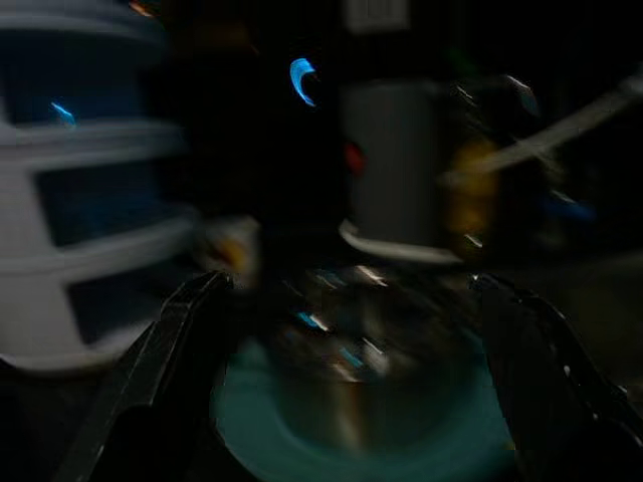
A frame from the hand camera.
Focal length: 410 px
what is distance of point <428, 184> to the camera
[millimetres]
I'd say 499 mm.
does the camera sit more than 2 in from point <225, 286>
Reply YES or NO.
YES.
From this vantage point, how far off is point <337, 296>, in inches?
Close to 13.0 in.
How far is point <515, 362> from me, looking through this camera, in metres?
Somewhere near 0.084 m.
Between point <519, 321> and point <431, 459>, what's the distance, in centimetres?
It comes to 19.5 cm.
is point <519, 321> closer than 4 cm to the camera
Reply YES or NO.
NO.
